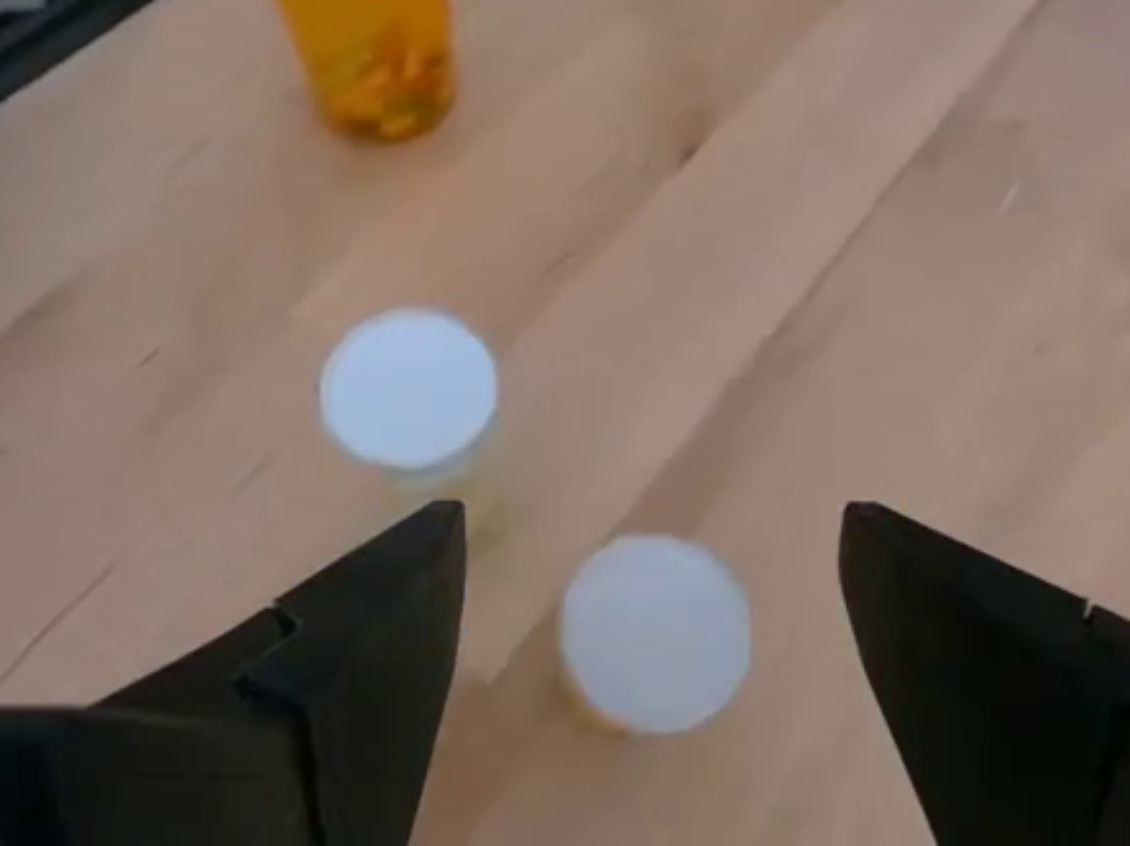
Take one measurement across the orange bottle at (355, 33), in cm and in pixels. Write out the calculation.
Real span ≈ 3.8 cm
Edges: (290, 35), (451, 31)
Span in pixels = √((451 - 290)² + (35 - 31)²) = 161 px
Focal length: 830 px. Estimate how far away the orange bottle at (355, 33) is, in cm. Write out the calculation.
Distance = focal length × real span / span in pixels = 830 × 3.8 / 161 = 19.6 cm
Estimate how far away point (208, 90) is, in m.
0.22
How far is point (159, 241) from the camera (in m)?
0.20
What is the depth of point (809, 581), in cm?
17.6
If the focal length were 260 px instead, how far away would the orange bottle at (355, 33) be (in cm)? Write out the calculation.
Distance = focal length × real span / span in pixels = 260 × 3.8 / 161 = 6.1 cm
